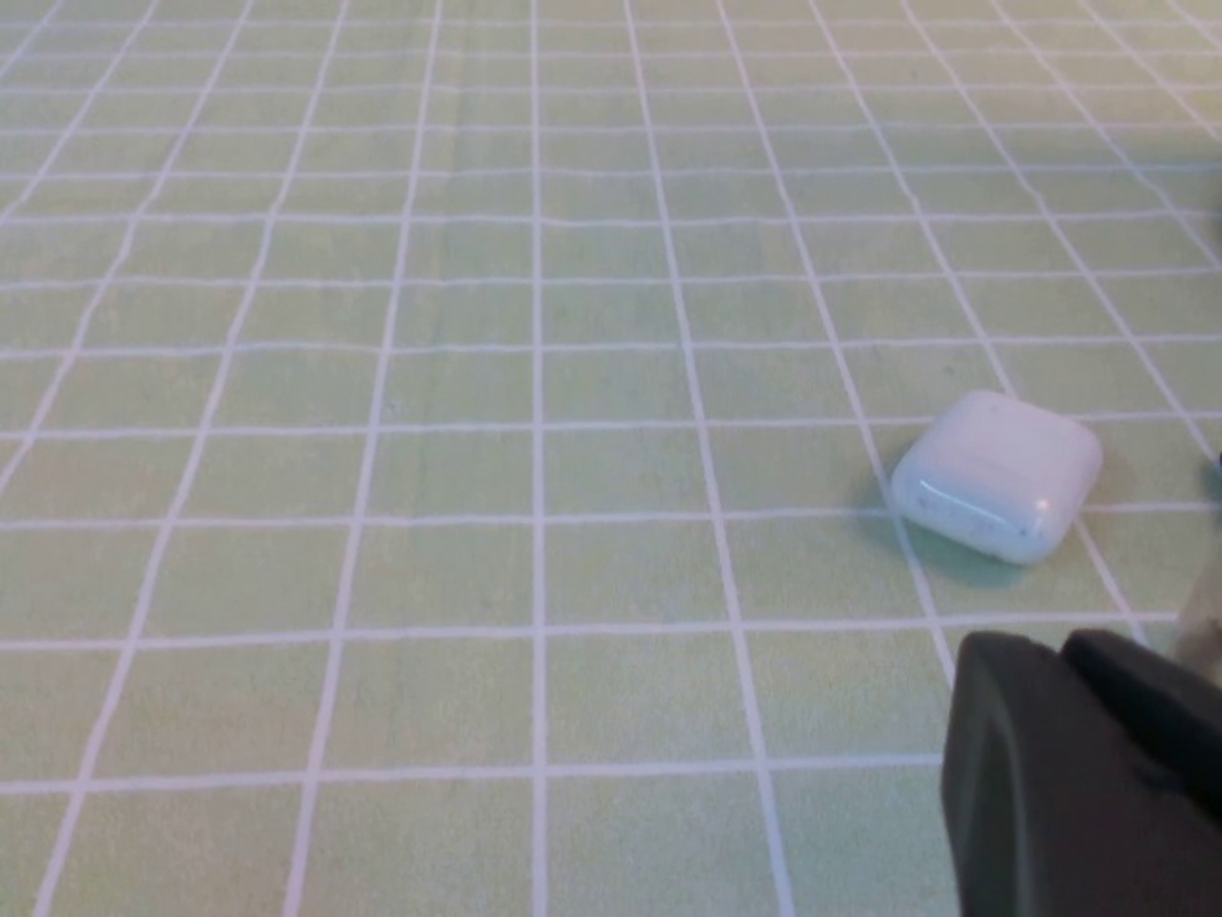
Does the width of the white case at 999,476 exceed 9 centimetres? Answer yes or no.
No
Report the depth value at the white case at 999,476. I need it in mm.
~293 millimetres
